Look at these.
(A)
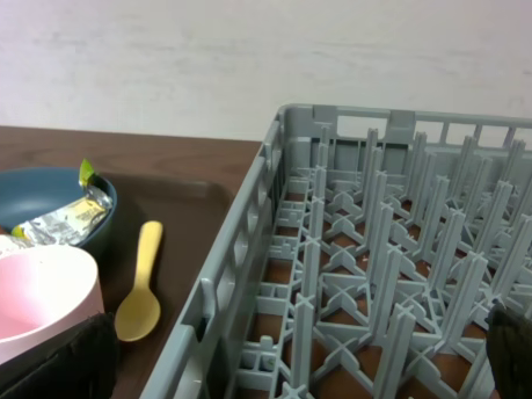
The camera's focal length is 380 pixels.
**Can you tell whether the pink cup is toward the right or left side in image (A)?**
Left

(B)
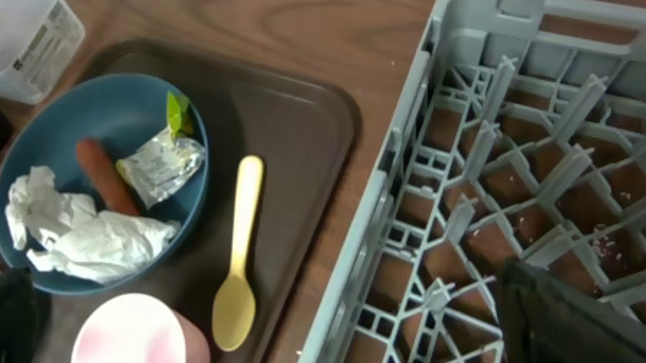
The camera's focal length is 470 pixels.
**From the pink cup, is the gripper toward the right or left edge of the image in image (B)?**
Right

